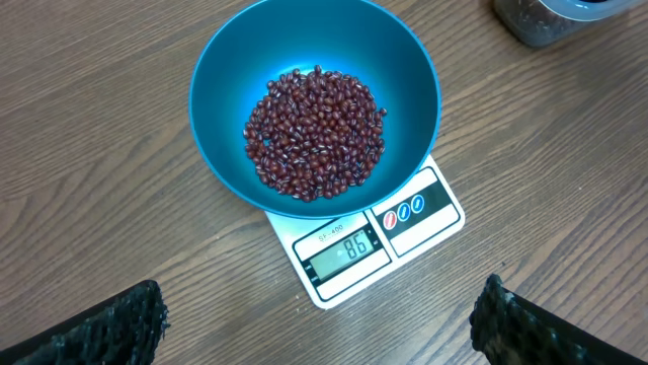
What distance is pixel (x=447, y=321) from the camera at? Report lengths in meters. approximately 0.282 meters
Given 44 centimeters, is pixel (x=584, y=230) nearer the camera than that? yes
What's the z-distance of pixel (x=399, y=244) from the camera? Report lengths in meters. approximately 0.282 meters
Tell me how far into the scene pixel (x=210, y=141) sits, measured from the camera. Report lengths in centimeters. approximately 22.7 centimeters
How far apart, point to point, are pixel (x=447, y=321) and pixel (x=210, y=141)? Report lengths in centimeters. approximately 24.3 centimeters
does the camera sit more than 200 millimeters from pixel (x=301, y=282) yes
